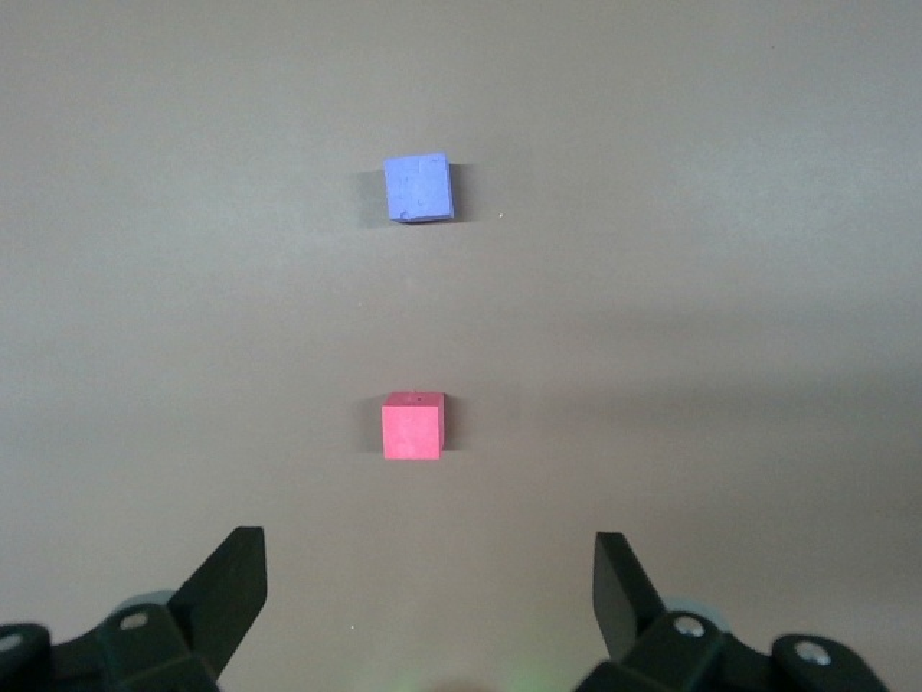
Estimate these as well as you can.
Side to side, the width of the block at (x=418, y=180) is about 6 centimeters.
